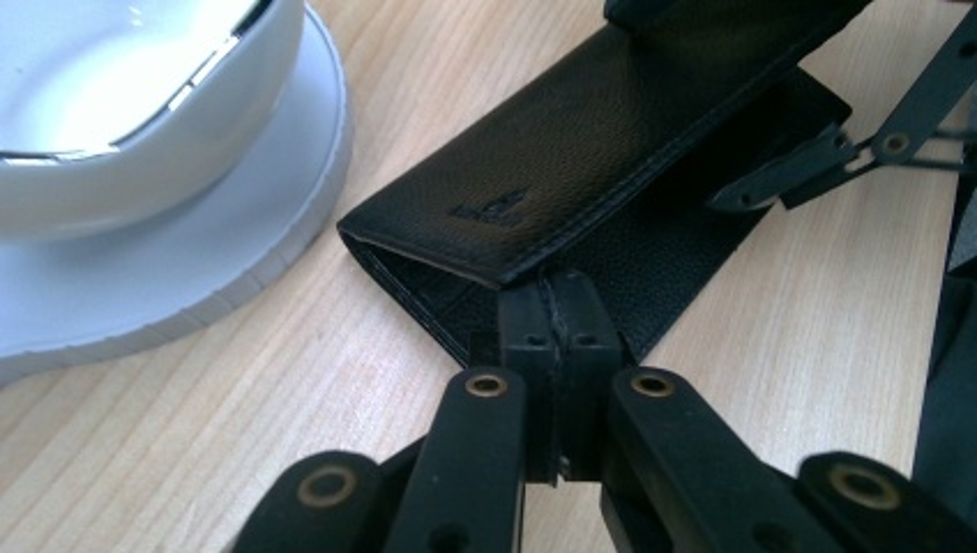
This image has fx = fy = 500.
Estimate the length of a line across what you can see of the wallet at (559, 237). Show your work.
Real size ≈ 12.7 cm
Edges: (431, 331), (796, 65)
Apparent size = √((796 - 431)² + (331 - 65)²) = 452 px
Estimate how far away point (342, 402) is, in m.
0.152
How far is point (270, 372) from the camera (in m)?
0.154
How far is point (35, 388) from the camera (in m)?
0.145
